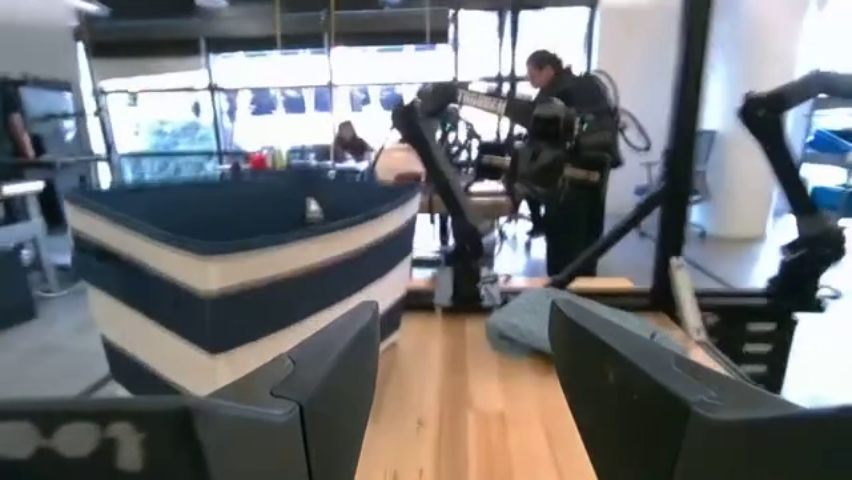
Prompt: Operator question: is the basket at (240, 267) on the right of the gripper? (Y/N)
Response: N

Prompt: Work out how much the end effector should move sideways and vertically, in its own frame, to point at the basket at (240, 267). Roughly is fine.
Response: left by 17 cm, down by 9 cm

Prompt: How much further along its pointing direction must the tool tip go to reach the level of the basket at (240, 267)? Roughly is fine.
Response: ~24 cm

